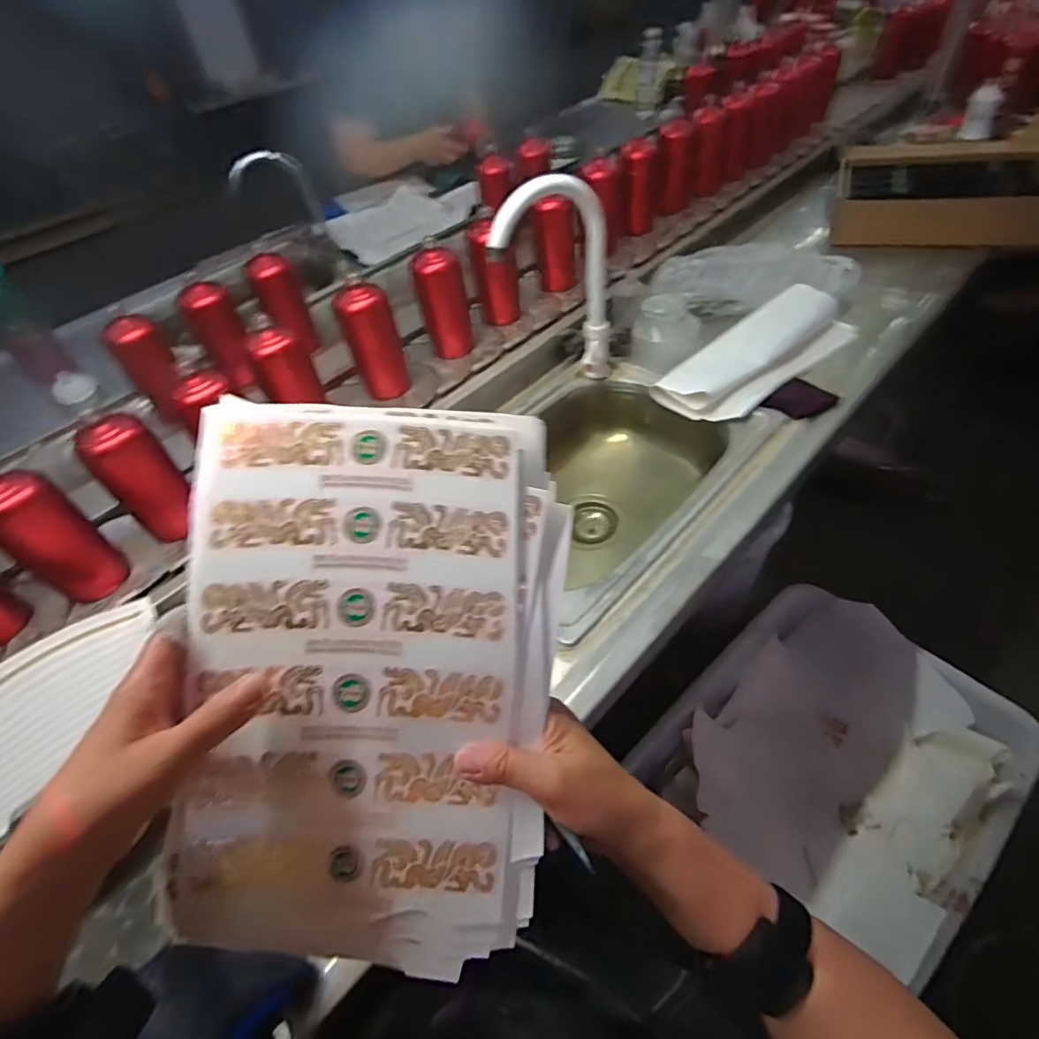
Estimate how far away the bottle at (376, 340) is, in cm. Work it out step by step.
Edge pixels: (350, 280), (397, 399)
True size ≈ 20.3 cm
Apparent size = √((397 − 350)² + (399 − 280)²) = 128 px
Focal length ≈ 560 px
Depth = focal length × true size / apparent size = 560 × 20.3 / 128 = 88.8 cm
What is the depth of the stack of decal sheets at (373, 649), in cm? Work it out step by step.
Edge pixels: (387, 408), (347, 957)
True size ≈ 32.9 cm
Apparent size = √((387 − 347)² + (957 − 408)²) = 550 px
Depth = focal length × true size / apparent size = 560 × 32.9 / 550 = 33.5 cm
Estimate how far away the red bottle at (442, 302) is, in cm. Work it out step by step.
Edge pixels: (431, 245), (454, 359)
True size ≈ 19.9 cm
Apparent size = √((454 − 431)² + (359 − 245)²) = 116 px
Depth = focal length × true size / apparent size = 560 × 19.9 / 116 = 96.1 cm
